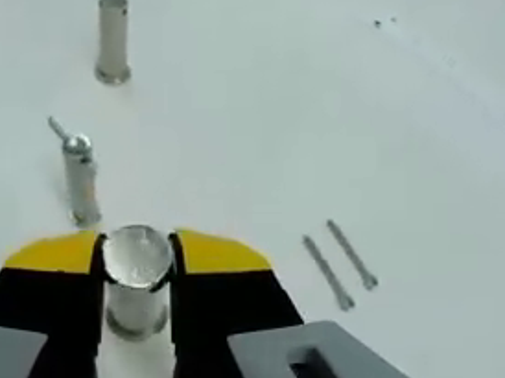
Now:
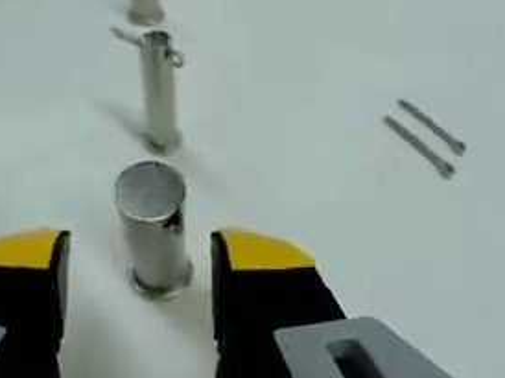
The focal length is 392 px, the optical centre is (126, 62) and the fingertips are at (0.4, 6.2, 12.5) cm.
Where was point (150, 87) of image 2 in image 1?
[70, 182]
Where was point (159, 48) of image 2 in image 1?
[78, 158]
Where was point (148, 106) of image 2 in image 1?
[70, 192]
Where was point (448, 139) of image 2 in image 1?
[362, 270]
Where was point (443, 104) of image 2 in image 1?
[374, 229]
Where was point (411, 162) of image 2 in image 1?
[317, 286]
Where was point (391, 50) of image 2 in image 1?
[344, 159]
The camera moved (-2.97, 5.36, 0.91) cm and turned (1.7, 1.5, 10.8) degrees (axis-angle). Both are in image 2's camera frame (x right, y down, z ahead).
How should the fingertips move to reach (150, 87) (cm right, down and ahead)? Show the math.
Same point in image 1: (70, 182)
Lens distortion: small
Corrected for the turn = (70, 182) rotated by (-1.7, -1.5, -10.8) degrees = (84, 205)
Disparity in y = 205 − 87 = 118 px
Pixels from centre = 205 − 62 = 143 px
Depth = (focal length × move down − pixels from centre × move ahead) / disparity = (392 × 5.36 − 143 × 0.91) / 118 = (2101.12 − 130.13) / 118 = 1970.99 / 118 = 16.7 cm
Right of the camera = (x − centre x) × depth / focal length = (150 − 126) × 16.7 / 392 = 1.0 cm
Down from the camera = (y − centre y) × depth / focal length = (87 − 62) × 16.7 / 392 = 1.1 cm
From the fingertips = (right, down, depth) − fingertips = (1.0, 1.1, 16.7) − (0.4, 6.2, 12.5) = (0.6, -5.1, 4.2) cm
Would the fingertips close on that exact spot? no
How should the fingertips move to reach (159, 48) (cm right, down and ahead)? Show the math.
Same point in image 1: (78, 158)
Lens distortion: small
Corrected for the turn = (78, 158) rotated by (-1.7, -1.5, -10.8) degrees = (87, 179)
Disparity in y = 179 − 48 = 131 px
Pixels from centre = 179 − 62 = 117 px
Depth = (focal length × move down − pixels from centre × move ahead) / disparity = (392 × 5.36 − 117 × 0.91) / 131 = (2101.12 − 106.47) / 131 = 1994.65 / 131 = 15.2 cm
Right of the camera = (x − centre x) × depth / focal length = (159 − 126) × 15.2 / 392 = 1.3 cm
Down from the camera = (y − centre y) × depth / focal length = (48 − 62) × 15.2 / 392 = -0.5 cm
From the fingertips = (right, down, depth) − fingertips = (1.3, -0.5, 15.2) − (0.4, 6.2, 12.5) = (0.9, -6.7, 2.7) cm
Would the fingertips close on that exact spot? no
